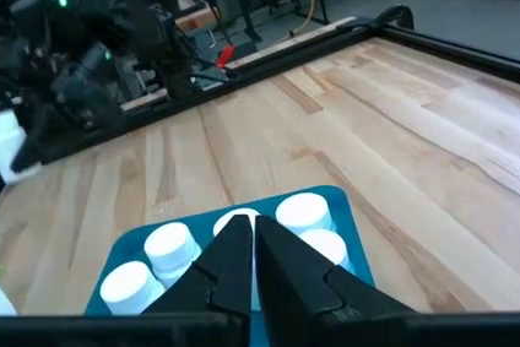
**If this photo were flipped vertically, which side would the bottle at (1,131) be on, left or right?**
left

**Someone behind the camera has a finger on the bottle at (1,131). Should I tell them to slide it right or left to reach the white cap at (133,288)?**
right

**Would a depth camera at this viewpoint give the white cap at (133,288) a greater depth reading than the bottle at (1,131)?**
no

**Advising a photographer using on-camera flash on two matching objects: which risks being overexposed, the white cap at (133,288) or the bottle at (1,131)?**
the white cap

**If you stood beside the camera facing the same way as the lens, which side is the white cap at (133,288) on, left or right?**
left

